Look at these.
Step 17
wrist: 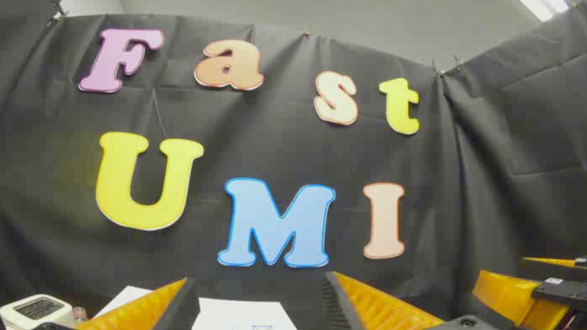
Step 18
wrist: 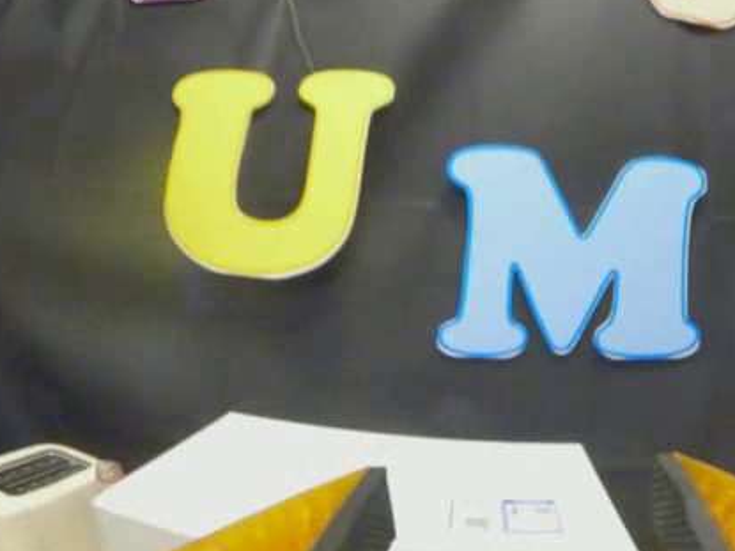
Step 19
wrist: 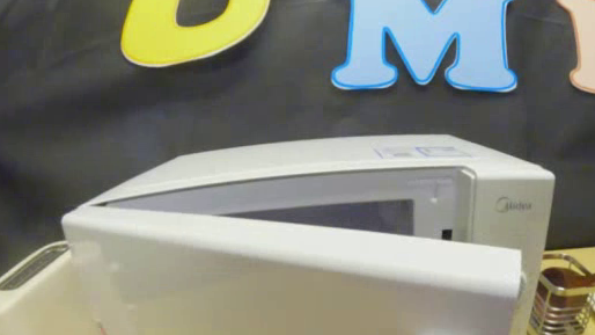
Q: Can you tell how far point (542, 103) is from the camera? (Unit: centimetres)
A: approx. 62.2 cm
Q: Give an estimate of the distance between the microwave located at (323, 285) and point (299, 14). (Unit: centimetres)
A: approx. 64.9 cm
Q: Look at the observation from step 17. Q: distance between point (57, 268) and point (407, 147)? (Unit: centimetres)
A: approx. 144.2 cm
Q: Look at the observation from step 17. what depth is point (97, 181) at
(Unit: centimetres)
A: approx. 69.5 cm
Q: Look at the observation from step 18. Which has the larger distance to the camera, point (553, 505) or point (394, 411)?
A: point (394, 411)
